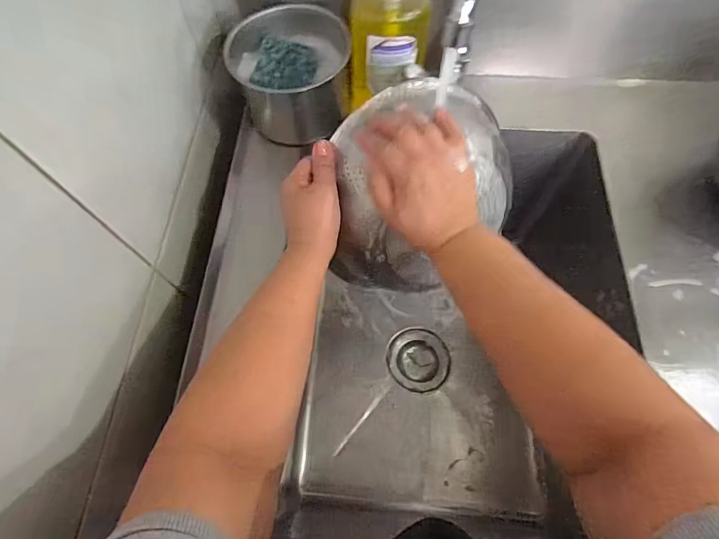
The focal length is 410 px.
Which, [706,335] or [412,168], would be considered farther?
[706,335]

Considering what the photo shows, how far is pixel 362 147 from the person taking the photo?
1.348 feet

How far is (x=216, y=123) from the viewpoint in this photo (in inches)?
24.84

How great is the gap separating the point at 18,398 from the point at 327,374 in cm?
50.2

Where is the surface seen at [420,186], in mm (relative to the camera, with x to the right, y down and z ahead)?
(54, -73, 368)

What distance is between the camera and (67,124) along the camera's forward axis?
340 millimetres

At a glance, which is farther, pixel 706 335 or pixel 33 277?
pixel 706 335

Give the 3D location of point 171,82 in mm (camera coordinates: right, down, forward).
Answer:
(-231, -229, 500)

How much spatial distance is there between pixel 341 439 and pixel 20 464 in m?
0.500

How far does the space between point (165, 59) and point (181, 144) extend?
99mm

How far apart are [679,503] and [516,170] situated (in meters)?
0.539

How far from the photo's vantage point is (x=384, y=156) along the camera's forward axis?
388 mm

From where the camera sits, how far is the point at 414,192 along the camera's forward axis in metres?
0.367

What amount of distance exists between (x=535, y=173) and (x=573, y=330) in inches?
17.05

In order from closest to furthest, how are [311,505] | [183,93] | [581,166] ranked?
[183,93] < [581,166] < [311,505]

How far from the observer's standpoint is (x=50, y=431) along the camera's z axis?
329 mm

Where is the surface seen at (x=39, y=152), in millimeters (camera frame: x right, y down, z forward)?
(-246, -90, 312)

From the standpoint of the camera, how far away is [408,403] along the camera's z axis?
74.3 cm

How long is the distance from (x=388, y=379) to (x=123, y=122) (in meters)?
0.572

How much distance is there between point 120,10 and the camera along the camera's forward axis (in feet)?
1.315

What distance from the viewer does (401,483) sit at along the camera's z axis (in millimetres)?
693

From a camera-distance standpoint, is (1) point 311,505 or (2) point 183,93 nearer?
(2) point 183,93

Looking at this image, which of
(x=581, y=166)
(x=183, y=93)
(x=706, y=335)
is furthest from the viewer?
(x=581, y=166)
